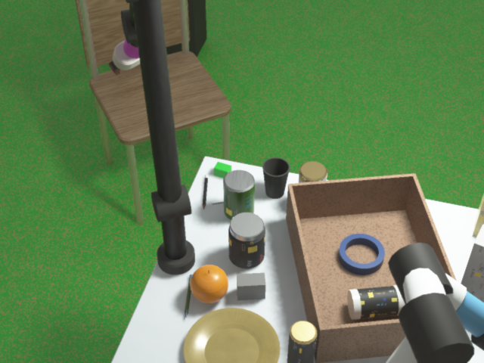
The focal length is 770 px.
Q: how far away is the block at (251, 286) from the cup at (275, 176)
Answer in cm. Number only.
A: 30
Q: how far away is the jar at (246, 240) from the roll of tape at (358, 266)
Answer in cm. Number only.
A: 26
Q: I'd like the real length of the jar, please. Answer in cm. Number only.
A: 13
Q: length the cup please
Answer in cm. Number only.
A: 10
